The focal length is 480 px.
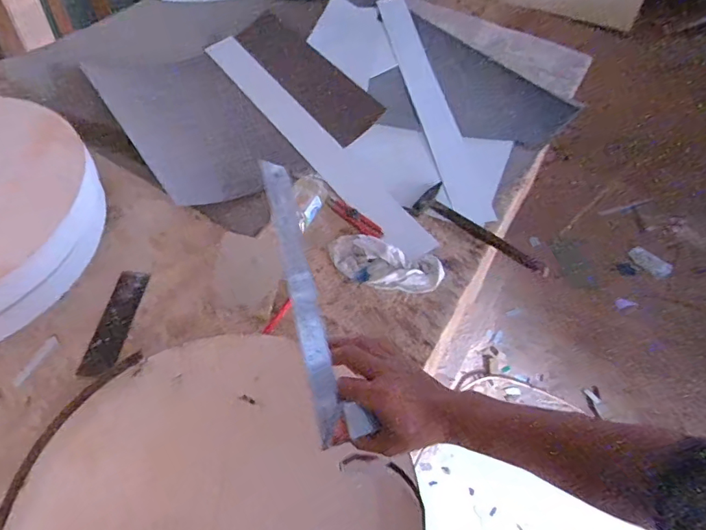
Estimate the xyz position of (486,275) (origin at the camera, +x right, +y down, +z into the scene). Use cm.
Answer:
(43.9, 3.3, 155.7)

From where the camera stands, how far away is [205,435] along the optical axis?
64.3cm

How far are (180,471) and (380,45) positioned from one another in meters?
1.052

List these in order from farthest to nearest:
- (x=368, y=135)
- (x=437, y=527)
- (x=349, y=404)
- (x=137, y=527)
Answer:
1. (x=437, y=527)
2. (x=368, y=135)
3. (x=137, y=527)
4. (x=349, y=404)

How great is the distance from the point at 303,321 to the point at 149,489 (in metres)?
0.323

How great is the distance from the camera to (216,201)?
0.946 meters

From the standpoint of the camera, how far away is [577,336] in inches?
57.98

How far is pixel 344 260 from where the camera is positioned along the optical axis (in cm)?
86.6

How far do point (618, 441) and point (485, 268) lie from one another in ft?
3.806

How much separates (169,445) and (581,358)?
4.254 ft

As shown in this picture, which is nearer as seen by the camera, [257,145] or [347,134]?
[257,145]

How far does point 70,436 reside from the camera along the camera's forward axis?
63.3cm

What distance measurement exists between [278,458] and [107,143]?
0.729 metres

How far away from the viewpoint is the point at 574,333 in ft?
4.837

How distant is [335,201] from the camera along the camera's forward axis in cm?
92.0

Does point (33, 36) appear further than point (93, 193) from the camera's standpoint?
Yes

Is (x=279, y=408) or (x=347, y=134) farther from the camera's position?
(x=347, y=134)

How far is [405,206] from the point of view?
947 mm

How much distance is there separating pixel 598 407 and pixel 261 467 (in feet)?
4.198

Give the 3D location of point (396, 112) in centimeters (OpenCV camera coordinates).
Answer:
(10.1, -35.5, 111.4)

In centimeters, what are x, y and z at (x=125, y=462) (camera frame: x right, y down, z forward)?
(-28.7, 25.0, 62.0)

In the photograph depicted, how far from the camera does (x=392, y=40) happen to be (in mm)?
1207

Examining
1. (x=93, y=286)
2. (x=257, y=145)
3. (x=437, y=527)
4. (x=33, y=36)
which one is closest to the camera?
(x=93, y=286)
